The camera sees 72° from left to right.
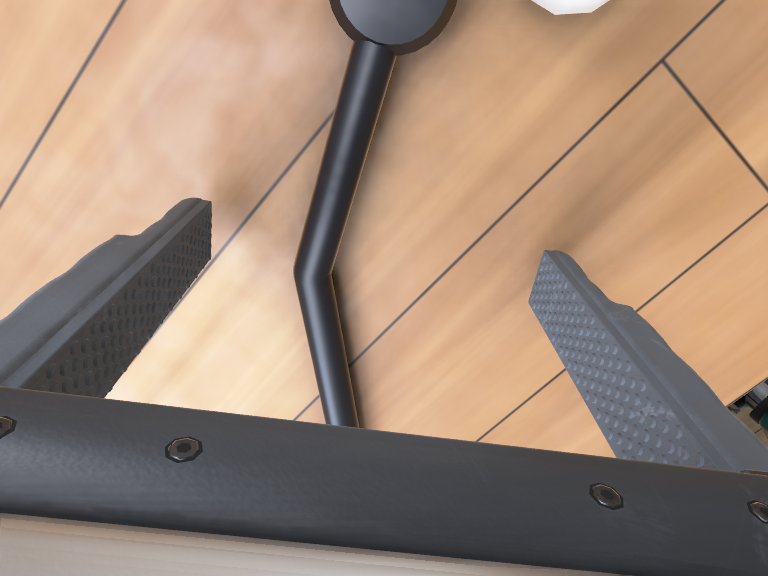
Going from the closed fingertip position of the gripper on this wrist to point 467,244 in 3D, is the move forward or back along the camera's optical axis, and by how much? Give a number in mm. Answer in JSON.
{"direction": "forward", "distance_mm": 20}

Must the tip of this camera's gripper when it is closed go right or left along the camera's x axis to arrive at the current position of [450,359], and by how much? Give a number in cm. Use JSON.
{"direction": "right", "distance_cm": 3.5}

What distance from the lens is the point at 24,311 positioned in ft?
0.37

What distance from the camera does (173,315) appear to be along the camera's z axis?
24.2 cm

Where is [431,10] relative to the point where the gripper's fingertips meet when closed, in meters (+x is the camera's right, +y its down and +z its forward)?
(0.018, -0.076, -0.038)

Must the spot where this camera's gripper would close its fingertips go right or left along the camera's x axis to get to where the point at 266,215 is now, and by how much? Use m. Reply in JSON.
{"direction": "left", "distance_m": 0.047}

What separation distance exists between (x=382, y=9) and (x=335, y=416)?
17.0 cm

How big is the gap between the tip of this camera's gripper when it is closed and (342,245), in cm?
2.6

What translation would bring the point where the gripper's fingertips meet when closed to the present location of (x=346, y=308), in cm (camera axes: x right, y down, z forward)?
(-1.5, 2.3, 3.3)

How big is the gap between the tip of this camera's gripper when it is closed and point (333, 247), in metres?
0.02

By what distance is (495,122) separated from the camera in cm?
20.7

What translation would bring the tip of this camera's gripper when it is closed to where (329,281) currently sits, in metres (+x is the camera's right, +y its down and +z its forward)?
(-0.020, 0.011, 0.012)

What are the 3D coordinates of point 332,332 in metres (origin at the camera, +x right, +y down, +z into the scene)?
(-0.022, 0.019, 0.227)

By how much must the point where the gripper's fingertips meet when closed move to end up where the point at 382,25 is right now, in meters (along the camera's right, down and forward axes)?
(0.002, -0.072, -0.036)

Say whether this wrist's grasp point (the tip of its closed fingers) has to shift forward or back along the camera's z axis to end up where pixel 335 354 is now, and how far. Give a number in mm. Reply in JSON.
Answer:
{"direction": "forward", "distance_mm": 24}

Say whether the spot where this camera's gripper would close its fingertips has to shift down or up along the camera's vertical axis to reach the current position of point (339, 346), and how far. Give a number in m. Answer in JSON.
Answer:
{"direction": "down", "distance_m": 0.039}

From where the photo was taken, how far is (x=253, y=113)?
204 mm

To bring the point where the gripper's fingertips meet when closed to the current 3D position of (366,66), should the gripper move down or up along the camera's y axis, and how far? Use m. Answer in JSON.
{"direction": "up", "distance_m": 0.062}
